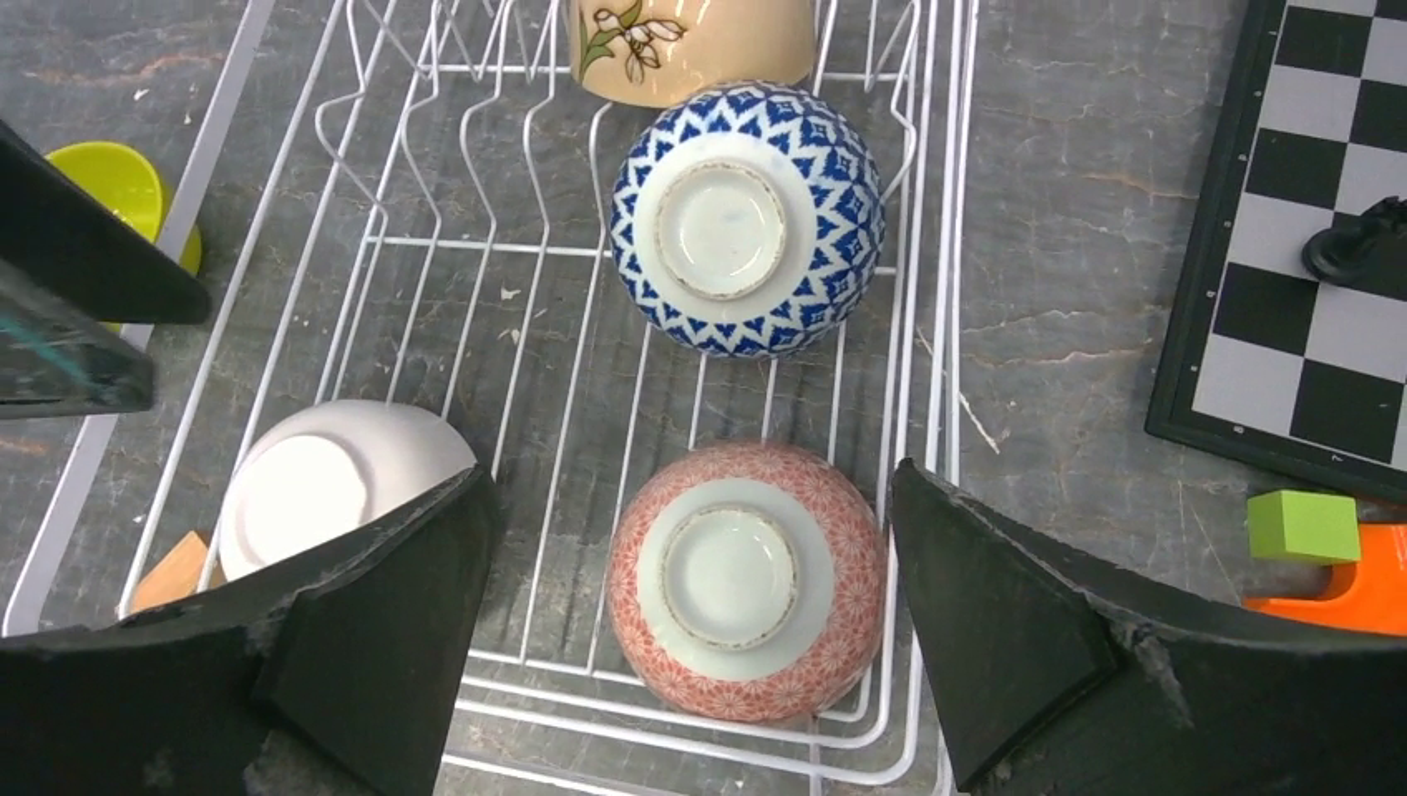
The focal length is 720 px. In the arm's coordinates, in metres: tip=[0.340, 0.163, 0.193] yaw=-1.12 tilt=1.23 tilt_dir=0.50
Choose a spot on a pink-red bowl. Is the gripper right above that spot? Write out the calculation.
Pink-red bowl: at (744, 581)
Where the gripper would land: (736, 546)
Error right in the image ≈ 0.002 m
Error up in the image ≈ -0.012 m
Image right, in the arm's axes = (cos(yaw), sin(yaw)) = (cos(-1.12), sin(-1.12)) = (0.436, -0.900)
Image up, in the arm's axes = (-sin(yaw), cos(yaw)) = (0.900, 0.436)
Move = error right × image right + error up × image up = 0.002 × (0.436, -0.900) + (-0.012) × (0.900, 0.436) = (-0.010, -0.007) m
Target = tip + move = (0.340, 0.163) + (-0.010, -0.007) = (0.330, 0.156) m
Length of the move = √((-0.010)² + (-0.007)²) = 0.012 m
Lined up (within 0.02 m)? 0.012 < 0.02, so yes
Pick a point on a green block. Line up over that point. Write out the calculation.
Green block: at (1303, 526)
Where the gripper would land: (736, 546)
Error right in the image ≈ 0.211 m
Error up in the image ≈ 0.010 m
Image right, in the arm's axes = (cos(yaw), sin(yaw)) = (cos(-1.12), sin(-1.12)) = (0.436, -0.900)
Image up, in the arm's axes = (-sin(yaw), cos(yaw)) = (0.900, 0.436)
Move = error right × image right + error up × image up = 0.211 × (0.436, -0.900) + 0.010 × (0.900, 0.436) = (0.101, -0.186) m
Target = tip + move = (0.340, 0.163) + (0.101, -0.186) = (0.441, -0.023) m
Length of the move = √(0.101² + (-0.186)²) = 0.212 m
Lined up before moving (within 0.02 m)? 0.212 ≥ 0.02, so no
